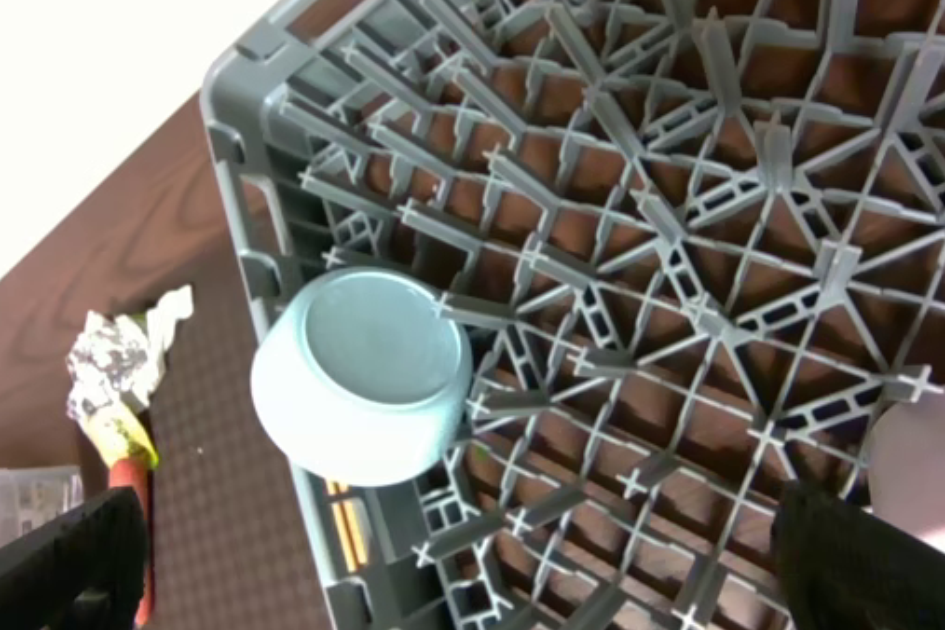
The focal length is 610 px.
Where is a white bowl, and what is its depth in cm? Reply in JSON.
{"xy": [362, 366], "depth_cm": 28.8}
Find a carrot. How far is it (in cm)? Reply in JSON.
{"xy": [129, 470], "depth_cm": 51.0}
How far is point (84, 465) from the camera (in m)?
0.561
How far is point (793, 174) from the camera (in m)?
0.289
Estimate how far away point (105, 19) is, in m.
0.457
